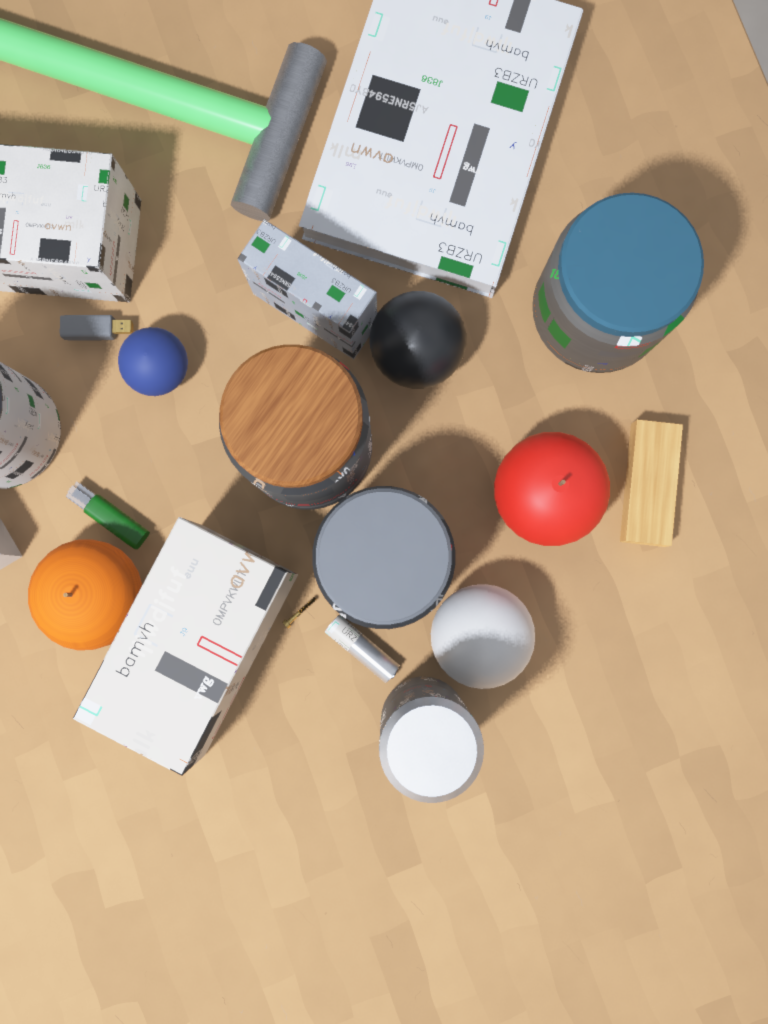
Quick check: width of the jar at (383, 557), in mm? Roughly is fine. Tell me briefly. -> About 78 millimeters, judging by the image.
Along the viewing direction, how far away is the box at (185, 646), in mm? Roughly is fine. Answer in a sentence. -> It's about 591 millimeters away.
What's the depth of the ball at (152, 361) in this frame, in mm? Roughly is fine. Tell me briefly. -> Approximately 635 millimeters.
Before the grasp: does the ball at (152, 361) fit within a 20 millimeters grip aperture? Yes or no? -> no
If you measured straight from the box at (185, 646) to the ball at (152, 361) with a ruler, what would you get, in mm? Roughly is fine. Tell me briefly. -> Straight line: 175 millimeters.
